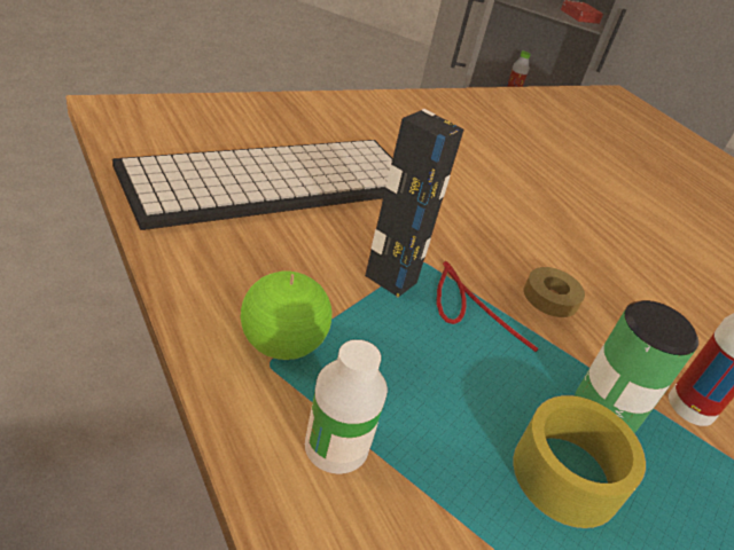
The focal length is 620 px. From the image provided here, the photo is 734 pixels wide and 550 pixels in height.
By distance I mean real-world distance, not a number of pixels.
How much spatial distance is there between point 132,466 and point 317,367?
0.74 meters

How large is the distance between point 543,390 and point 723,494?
181 millimetres

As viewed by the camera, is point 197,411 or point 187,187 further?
point 187,187

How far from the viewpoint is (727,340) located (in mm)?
548

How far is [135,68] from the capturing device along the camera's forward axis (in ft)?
7.84

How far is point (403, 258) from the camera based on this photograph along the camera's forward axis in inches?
25.11

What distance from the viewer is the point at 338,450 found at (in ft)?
1.55

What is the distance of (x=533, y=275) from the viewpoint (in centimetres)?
71.4

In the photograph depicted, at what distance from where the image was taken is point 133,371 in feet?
4.30

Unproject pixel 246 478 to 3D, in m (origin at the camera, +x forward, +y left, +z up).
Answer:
(0.475, 0.091, -0.154)

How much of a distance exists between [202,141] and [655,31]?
1.33m

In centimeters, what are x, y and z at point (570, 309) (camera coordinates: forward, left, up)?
(68.8, -23.1, -4.0)

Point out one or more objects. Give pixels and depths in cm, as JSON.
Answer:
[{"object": "can", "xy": [639, 360], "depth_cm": 50.8}, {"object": "keyboard", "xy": [250, 181], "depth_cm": 75.8}, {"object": "bottle", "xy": [731, 358], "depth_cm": 54.8}]

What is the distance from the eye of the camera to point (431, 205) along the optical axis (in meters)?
0.61

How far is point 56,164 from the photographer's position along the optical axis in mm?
1822

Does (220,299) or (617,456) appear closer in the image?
(617,456)

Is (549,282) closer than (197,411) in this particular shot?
No

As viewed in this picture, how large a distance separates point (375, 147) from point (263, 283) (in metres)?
0.41
